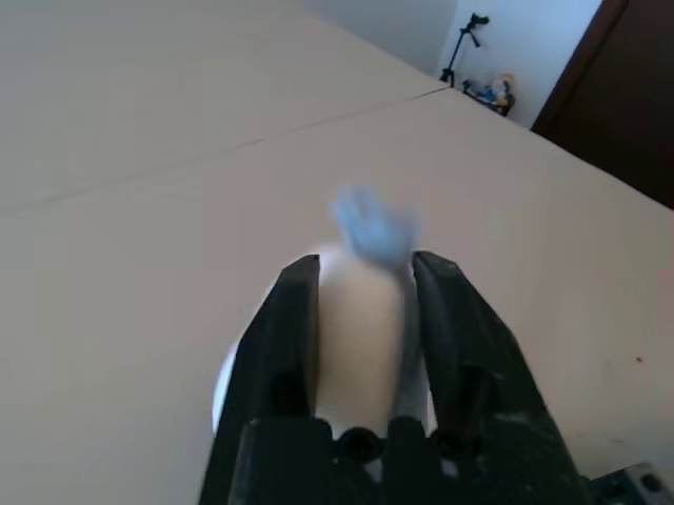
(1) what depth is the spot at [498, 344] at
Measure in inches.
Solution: roughly 3 inches
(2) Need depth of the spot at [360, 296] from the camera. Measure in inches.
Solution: roughly 4 inches
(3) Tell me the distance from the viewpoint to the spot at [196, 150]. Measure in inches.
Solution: roughly 15 inches
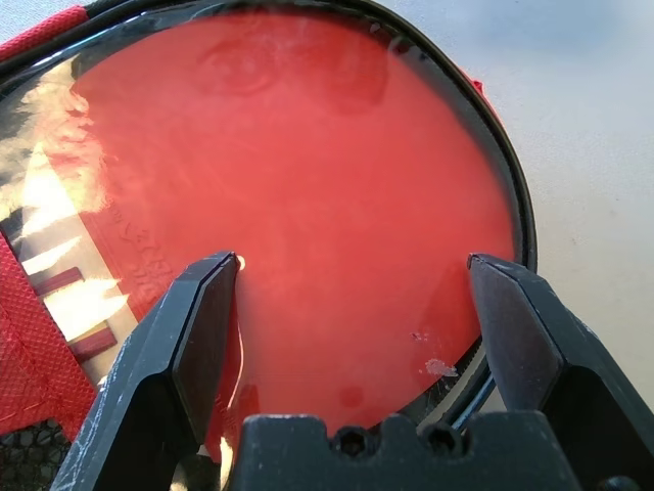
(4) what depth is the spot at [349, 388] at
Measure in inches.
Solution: roughly 5 inches
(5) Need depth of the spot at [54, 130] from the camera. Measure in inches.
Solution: roughly 5 inches
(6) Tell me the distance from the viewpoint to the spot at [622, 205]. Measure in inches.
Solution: roughly 6 inches
